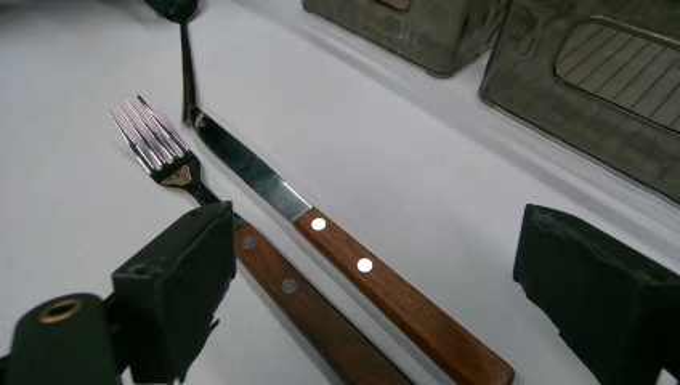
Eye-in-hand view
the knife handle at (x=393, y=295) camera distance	13 cm.
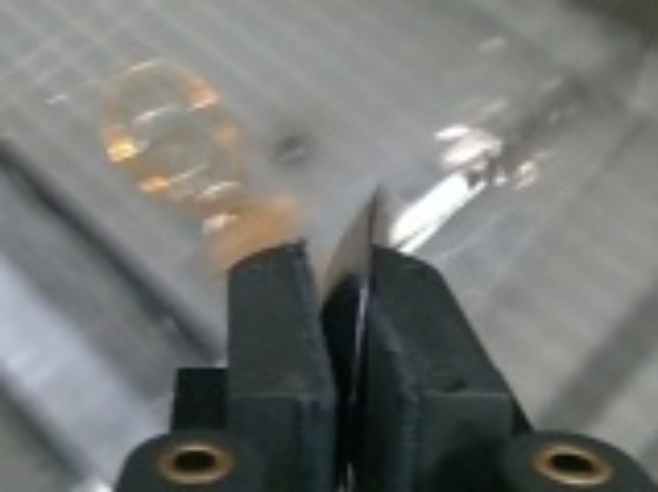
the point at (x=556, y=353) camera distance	22 cm.
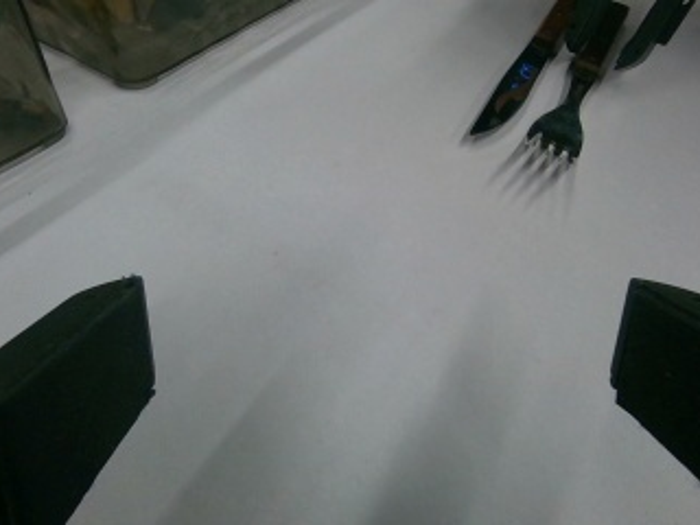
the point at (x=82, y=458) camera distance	7 cm.
